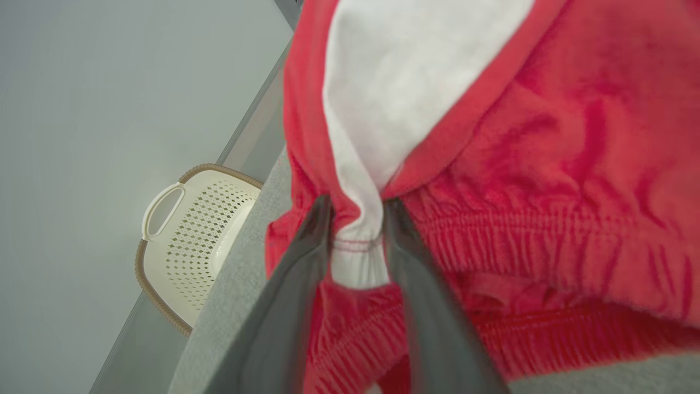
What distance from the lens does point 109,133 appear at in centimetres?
41.0

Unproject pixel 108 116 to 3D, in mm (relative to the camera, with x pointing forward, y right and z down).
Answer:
(394, -372, -111)

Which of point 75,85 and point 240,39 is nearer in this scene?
point 75,85

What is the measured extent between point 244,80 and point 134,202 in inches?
12.09

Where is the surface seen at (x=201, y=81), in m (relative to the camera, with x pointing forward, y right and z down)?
(0.427, -0.242, -0.175)

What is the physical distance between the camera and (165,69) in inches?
15.13

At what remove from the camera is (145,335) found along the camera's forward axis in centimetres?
55.7

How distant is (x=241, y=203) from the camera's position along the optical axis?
51.6cm

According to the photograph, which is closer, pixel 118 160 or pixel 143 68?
pixel 143 68

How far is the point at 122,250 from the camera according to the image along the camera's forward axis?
0.502 m

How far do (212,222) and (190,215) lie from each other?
4.2 centimetres

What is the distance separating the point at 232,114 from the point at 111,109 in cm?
17.9

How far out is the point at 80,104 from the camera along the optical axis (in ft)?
1.213

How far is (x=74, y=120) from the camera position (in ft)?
1.251

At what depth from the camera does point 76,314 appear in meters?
0.487

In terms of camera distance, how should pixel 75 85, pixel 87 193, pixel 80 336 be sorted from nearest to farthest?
pixel 75 85, pixel 87 193, pixel 80 336

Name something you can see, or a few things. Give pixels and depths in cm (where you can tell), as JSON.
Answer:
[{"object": "garment", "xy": [547, 164]}, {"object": "white perforated basket", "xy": [191, 241], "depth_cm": 48.6}]

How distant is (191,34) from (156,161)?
0.227m
